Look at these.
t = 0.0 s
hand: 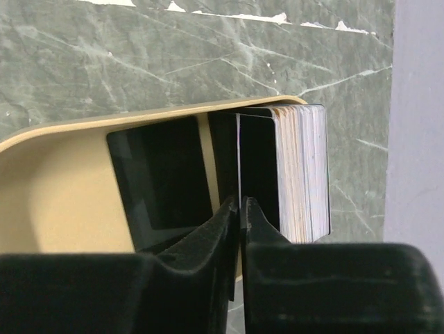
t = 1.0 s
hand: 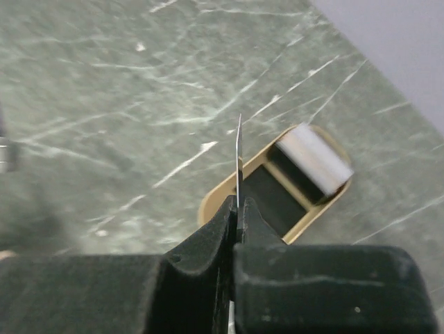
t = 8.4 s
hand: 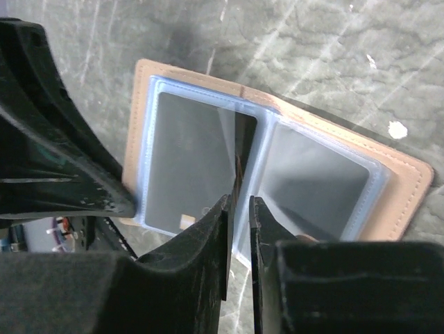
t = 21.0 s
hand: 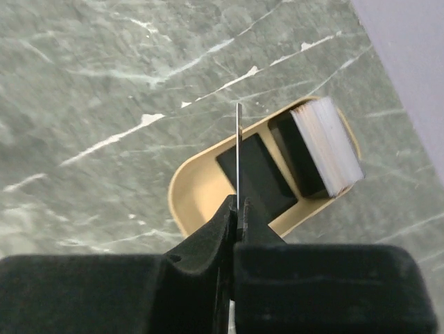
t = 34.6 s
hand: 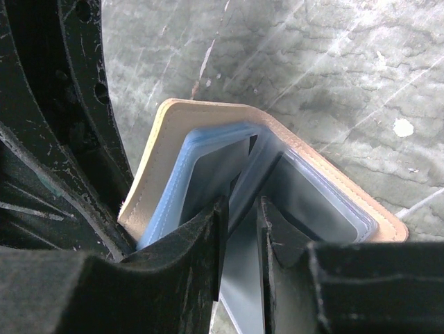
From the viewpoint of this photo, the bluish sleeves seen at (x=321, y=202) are 13.3cm away.
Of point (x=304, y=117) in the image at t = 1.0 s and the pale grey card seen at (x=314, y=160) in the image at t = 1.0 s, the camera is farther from point (x=304, y=117) in the image at t = 1.0 s.
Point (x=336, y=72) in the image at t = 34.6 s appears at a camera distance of 12.9cm.
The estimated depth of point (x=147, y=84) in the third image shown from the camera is 16.5cm.
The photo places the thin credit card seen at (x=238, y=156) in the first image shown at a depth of 17.7cm.
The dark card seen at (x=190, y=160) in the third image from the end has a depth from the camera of 17.1cm.
